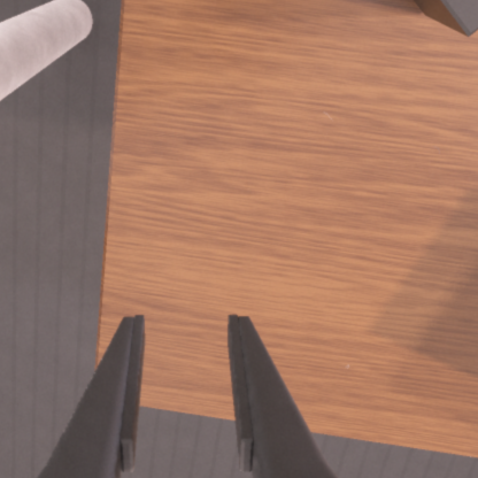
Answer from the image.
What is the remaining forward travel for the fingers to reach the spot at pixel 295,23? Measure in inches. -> 7.5 inches
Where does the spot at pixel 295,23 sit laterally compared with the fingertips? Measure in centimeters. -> right 5.3 centimeters
